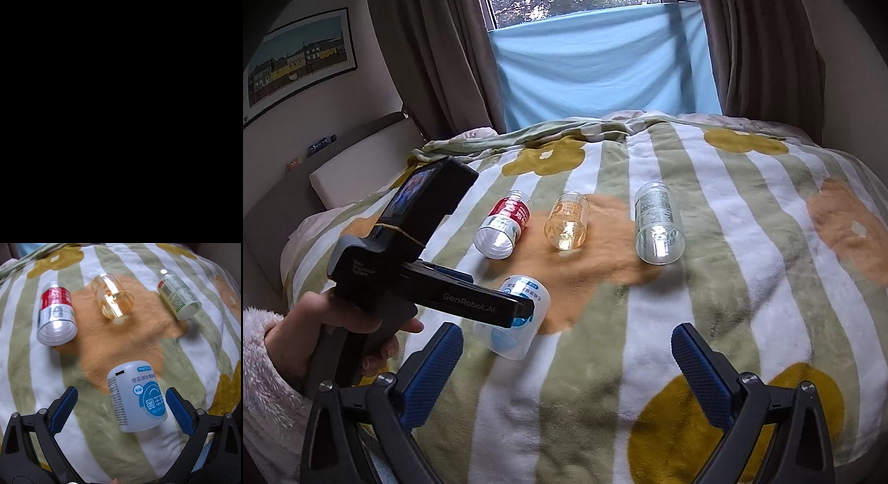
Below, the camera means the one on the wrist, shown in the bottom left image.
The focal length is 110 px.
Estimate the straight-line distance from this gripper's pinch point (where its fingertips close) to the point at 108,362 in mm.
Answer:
53

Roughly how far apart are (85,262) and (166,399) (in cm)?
41.1

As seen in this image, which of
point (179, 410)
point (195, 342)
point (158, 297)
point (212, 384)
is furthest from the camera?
point (158, 297)

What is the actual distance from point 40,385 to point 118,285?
21.8 centimetres

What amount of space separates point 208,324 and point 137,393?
0.249 meters

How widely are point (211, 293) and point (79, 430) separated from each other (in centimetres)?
51.5

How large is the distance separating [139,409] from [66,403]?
68 millimetres

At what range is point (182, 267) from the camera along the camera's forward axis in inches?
10.42

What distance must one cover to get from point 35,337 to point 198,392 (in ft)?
1.027

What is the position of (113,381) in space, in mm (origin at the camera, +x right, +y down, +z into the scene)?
(-7, 20, 125)

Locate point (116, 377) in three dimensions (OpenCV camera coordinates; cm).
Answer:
(-0.4, 1.5, 12.3)

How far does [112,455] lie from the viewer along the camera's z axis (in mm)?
130

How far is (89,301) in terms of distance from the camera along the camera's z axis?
0.203m

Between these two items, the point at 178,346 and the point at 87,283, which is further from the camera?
the point at 87,283

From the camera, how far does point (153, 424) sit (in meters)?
0.101

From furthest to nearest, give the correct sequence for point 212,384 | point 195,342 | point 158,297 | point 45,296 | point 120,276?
point 120,276 > point 158,297 > point 195,342 > point 212,384 > point 45,296

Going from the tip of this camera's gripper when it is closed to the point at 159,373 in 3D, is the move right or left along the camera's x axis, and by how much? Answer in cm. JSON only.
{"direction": "right", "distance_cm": 6.0}

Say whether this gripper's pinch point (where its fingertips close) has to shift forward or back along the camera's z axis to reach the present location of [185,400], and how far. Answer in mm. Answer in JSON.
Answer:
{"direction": "back", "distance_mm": 48}

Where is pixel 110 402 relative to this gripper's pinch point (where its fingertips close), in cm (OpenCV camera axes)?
(-1.7, 2.9, 2.7)

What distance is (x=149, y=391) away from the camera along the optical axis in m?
0.114

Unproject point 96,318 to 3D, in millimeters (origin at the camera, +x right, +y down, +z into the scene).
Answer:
(-43, -81, 193)

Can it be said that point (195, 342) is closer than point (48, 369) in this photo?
No

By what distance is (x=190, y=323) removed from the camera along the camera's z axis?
19.8 centimetres

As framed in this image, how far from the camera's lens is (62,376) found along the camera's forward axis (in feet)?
0.519

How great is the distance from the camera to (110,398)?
161 mm

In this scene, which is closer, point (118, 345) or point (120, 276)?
point (118, 345)

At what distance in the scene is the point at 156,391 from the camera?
118 millimetres
